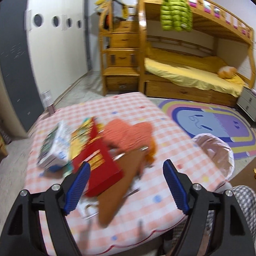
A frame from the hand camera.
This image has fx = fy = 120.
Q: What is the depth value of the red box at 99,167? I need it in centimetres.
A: 17.9 cm
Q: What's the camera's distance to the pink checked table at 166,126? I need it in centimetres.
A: 34.1 cm
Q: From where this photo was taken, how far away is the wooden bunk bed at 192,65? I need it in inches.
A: 72.6 in
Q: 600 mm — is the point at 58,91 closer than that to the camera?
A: no
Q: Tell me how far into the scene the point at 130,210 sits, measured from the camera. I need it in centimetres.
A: 17.0 cm
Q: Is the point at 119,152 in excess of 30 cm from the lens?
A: no
